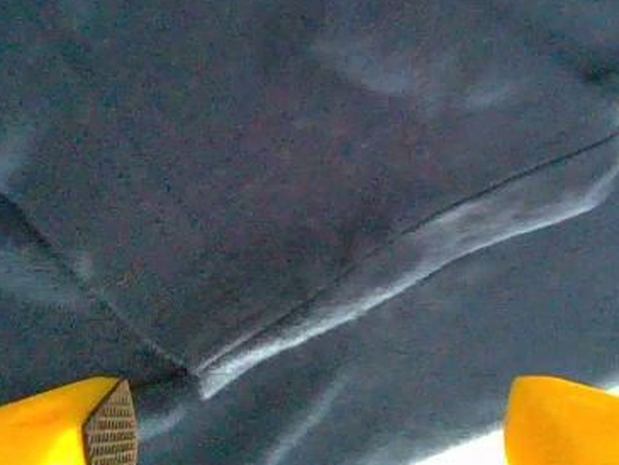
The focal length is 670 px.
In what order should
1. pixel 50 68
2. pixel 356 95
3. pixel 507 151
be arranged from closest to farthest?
1. pixel 50 68
2. pixel 356 95
3. pixel 507 151

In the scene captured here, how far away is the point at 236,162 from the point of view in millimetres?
147

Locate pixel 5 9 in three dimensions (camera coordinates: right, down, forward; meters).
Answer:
(-0.057, -0.042, 0.121)

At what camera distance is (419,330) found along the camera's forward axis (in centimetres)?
17.9

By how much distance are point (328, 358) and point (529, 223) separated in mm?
66

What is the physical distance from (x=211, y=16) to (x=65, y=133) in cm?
3.8

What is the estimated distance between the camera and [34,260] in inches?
5.39

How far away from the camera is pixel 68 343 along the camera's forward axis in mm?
144

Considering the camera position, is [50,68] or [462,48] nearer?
[50,68]

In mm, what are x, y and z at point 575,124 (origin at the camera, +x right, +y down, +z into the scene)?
(73, -30, 181)

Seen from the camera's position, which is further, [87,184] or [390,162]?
[390,162]

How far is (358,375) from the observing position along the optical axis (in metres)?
0.175

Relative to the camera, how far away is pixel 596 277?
19.9 cm

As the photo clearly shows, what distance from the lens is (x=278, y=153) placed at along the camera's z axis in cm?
15.0

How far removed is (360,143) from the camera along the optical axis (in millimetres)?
157

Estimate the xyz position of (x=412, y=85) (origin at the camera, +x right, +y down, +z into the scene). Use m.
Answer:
(0.025, -0.035, 0.158)

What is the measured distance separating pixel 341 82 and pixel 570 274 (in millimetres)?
93

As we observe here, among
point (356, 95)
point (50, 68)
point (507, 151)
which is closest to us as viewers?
point (50, 68)

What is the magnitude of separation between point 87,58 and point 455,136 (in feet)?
0.295

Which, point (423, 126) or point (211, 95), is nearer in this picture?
point (211, 95)

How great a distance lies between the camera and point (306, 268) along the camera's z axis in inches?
6.35

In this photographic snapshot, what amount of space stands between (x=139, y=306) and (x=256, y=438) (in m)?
0.046

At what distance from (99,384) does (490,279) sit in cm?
12.1
